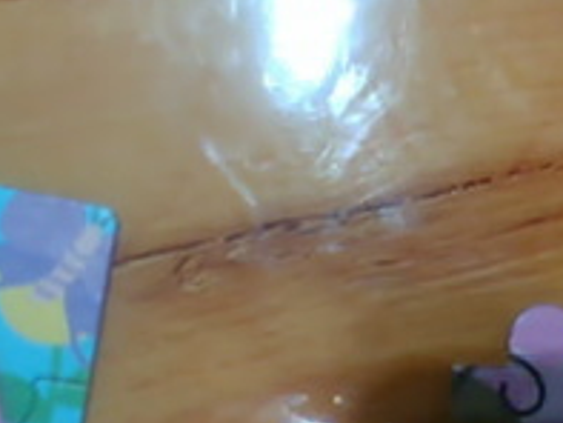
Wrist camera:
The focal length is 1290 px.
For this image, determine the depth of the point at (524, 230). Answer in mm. 215mm
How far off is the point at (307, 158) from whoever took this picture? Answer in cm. 21.6cm
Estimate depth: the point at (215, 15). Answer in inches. 8.5in
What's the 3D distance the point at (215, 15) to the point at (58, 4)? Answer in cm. 2.6cm
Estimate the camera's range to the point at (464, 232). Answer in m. 0.216m
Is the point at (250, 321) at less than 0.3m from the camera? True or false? True
